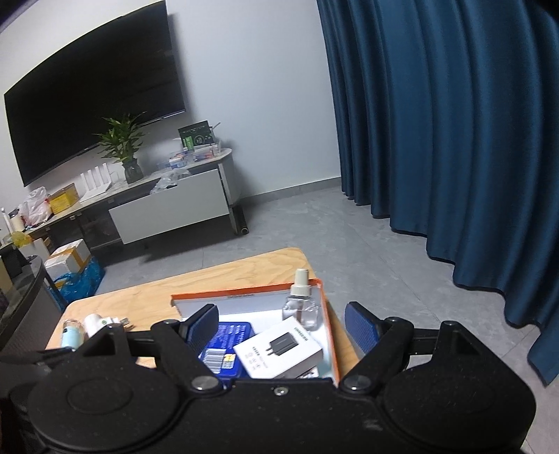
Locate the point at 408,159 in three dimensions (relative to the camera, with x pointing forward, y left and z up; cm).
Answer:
(95.3, -53.0, 36.2)

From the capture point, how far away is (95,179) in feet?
4.307

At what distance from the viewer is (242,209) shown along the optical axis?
1.696m

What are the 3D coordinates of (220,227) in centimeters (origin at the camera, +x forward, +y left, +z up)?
(151.5, 35.9, 10.9)

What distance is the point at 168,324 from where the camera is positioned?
0.086 meters

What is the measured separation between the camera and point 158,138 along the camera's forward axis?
1353mm

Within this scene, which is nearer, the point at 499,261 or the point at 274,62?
the point at 499,261

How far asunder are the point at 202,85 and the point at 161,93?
9.80 inches

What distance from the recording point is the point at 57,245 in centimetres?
116.0

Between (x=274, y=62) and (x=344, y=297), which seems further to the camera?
(x=274, y=62)

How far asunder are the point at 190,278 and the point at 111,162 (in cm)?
134.0

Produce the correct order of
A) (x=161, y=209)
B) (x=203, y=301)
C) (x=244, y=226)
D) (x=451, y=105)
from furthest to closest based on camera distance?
(x=244, y=226)
(x=161, y=209)
(x=451, y=105)
(x=203, y=301)

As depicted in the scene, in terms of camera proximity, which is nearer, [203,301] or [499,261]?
[203,301]

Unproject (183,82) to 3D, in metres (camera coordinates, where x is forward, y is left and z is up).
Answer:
(1.232, 0.577, 0.955)

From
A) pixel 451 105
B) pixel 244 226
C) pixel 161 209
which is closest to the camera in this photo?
pixel 451 105

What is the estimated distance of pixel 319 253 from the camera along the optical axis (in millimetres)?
1148

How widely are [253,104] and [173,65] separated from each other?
1.799 feet

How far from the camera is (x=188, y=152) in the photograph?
132.3 cm

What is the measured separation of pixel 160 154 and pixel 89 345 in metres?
1.613

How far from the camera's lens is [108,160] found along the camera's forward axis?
1291 millimetres

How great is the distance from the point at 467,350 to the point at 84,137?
1.785 metres

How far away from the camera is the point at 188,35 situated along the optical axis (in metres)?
1.083

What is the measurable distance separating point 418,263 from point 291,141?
107.7cm
